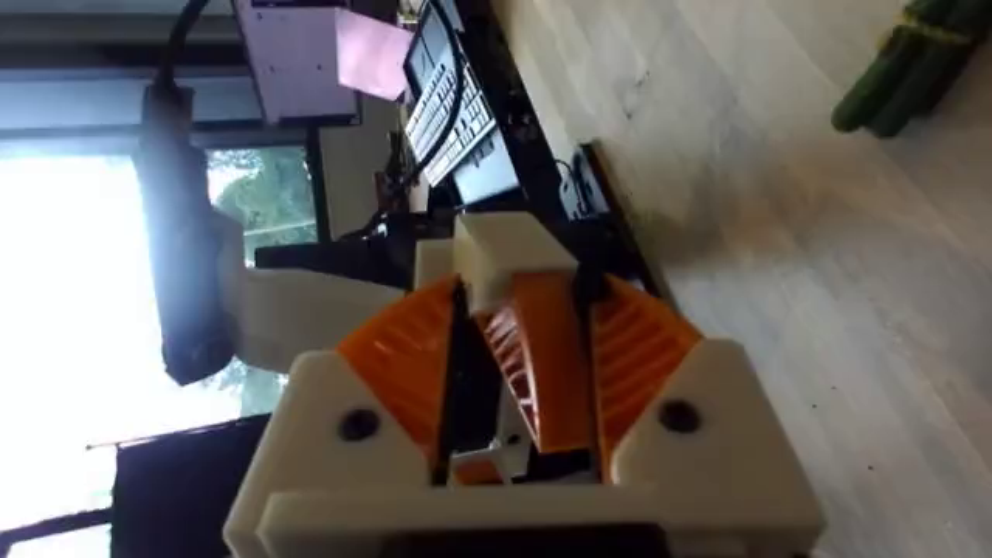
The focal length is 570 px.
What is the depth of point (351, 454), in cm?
11.5
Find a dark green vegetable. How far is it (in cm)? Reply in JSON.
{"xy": [910, 76], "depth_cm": 22.2}
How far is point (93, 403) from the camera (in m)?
2.904
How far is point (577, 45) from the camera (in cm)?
52.2
